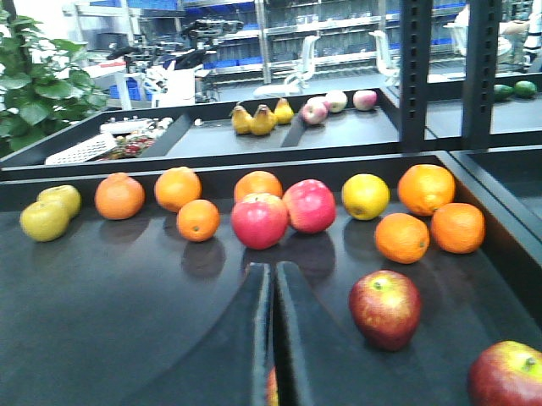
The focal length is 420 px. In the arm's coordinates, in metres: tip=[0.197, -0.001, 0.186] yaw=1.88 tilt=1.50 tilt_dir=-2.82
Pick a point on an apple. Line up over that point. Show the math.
Apple: pixel (510, 377)
Spot straight below the gripper: below the picture
Offset right in the picture ≈ 0.178 m
Offset up in the picture ≈ 0.146 m
Picture right, in the arm's axes = (cos(yaw), sin(yaw)) = (cos(1.88), sin(1.88)) = (-0.304, 0.953)
Picture up, in the arm's axes = (-sin(yaw), cos(yaw)) = (-0.953, -0.304)
Move = offset right · picture right + offset up · picture up = 0.178 · (-0.304, 0.953) + 0.146 · (-0.953, -0.304) = (-0.193, 0.125) m
Target = tip + move = (0.197, -0.001) + (-0.193, 0.125) = (0.004, 0.124) m
Distance to move = √((-0.193)² + 0.125²) = 0.230 m
Lined up before moving (within 0.02 m)? 0.230 ≥ 0.02, so no
